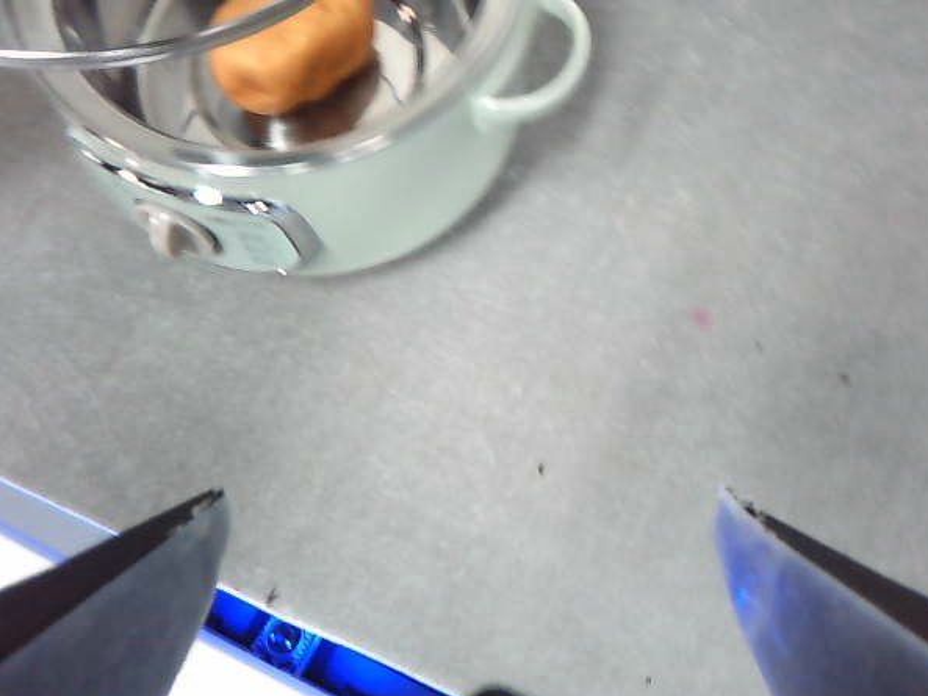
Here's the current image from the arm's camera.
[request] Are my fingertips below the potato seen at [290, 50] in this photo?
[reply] Yes.
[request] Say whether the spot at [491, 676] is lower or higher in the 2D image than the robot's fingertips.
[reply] Lower.
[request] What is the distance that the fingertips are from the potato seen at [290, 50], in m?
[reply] ~0.30 metres.
